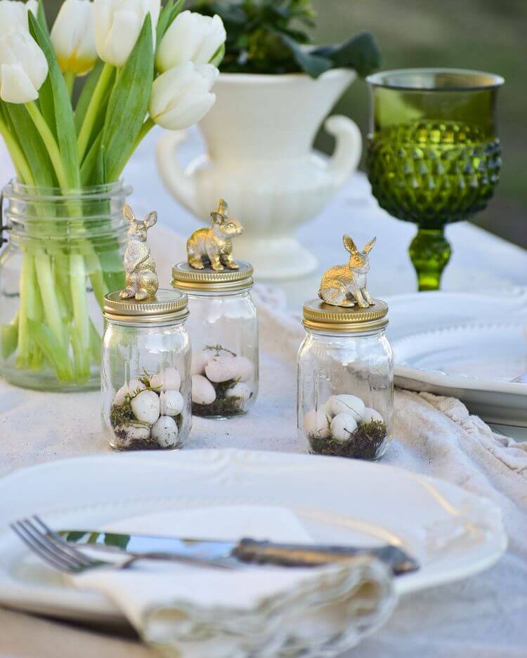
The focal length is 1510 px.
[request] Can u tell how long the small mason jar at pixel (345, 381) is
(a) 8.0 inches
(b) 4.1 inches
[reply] (b)
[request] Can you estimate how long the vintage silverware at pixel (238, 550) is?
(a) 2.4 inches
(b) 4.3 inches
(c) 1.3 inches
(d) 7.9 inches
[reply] (d)
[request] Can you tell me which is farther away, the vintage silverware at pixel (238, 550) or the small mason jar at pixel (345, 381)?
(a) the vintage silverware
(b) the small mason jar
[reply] (b)
